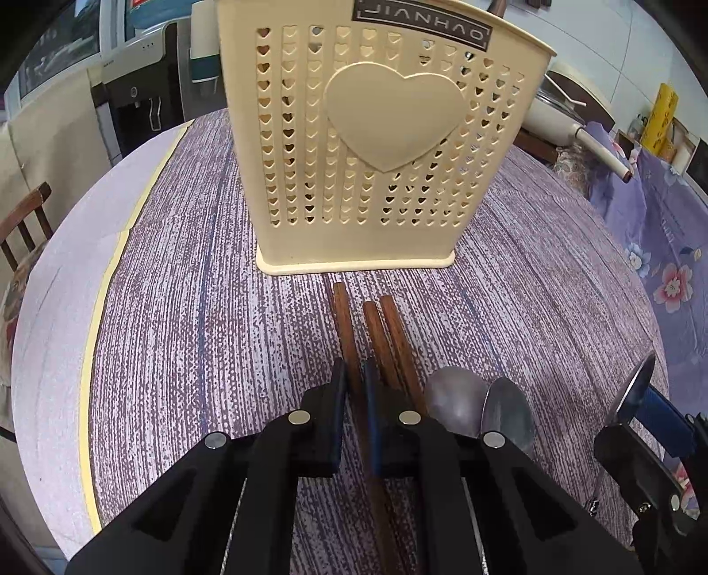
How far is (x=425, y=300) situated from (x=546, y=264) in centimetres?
13.8

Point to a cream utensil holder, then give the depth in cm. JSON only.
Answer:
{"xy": [376, 132], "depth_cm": 9.5}

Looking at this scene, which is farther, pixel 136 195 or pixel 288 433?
pixel 136 195

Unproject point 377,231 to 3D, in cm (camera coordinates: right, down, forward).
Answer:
(1.3, -3.6, 14.7)

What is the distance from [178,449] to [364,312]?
123 mm

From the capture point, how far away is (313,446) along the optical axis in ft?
0.22

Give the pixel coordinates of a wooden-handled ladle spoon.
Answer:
[639, 385]

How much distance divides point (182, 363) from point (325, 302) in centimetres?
8.8

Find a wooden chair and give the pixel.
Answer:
[18,222]

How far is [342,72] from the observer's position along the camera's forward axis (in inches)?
2.81

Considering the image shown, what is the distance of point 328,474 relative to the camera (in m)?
0.06

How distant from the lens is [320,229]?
139mm

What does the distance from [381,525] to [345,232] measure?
0.15m

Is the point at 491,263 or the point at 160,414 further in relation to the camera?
the point at 491,263

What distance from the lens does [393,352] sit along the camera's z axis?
0.453ft

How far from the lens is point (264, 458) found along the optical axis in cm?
5.7

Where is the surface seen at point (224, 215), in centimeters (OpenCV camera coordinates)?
(-10.2, -6.4, 18.8)

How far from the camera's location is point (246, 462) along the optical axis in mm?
61

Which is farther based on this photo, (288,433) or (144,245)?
(144,245)

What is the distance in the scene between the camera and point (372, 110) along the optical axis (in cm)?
8.6
